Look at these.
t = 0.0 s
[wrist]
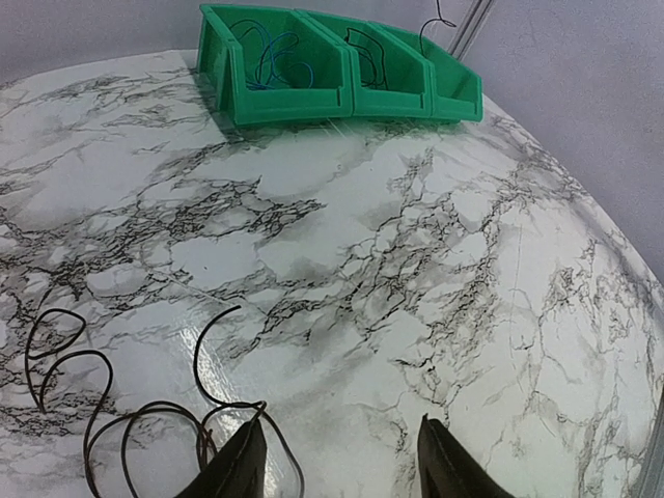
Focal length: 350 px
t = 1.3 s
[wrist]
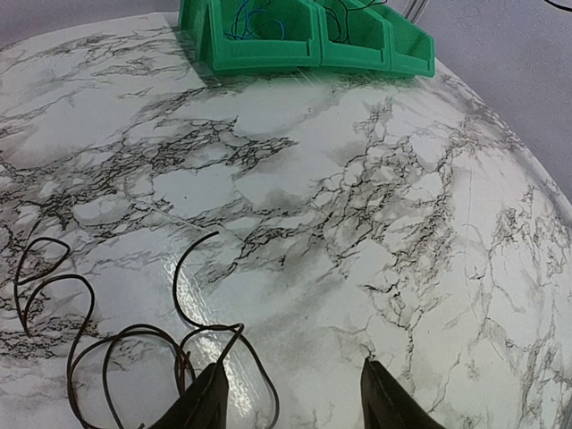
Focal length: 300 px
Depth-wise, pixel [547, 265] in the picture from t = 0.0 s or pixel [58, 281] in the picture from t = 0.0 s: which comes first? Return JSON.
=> {"value": "pixel [58, 281] in the picture from t = 0.0 s"}
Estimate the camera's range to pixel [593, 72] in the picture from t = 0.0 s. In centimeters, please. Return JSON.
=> {"value_cm": 49.3}
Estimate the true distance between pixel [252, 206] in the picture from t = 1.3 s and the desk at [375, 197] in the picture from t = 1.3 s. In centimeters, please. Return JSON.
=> {"value_cm": 10.7}
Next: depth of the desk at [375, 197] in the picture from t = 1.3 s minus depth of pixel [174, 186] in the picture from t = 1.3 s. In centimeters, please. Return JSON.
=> {"value_cm": 5.2}
